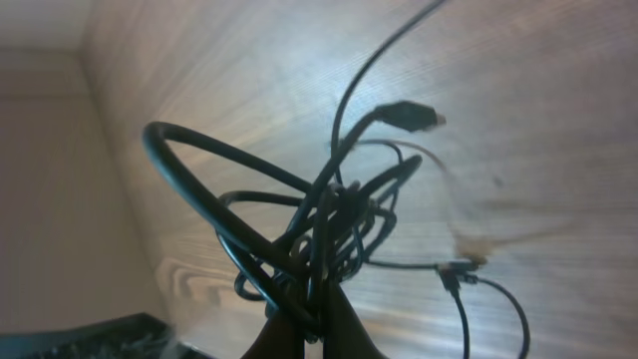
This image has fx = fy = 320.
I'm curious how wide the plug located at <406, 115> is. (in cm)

2.4 cm

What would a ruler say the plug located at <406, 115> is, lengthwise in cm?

6.1 cm

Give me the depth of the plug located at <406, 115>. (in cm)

28.1 cm

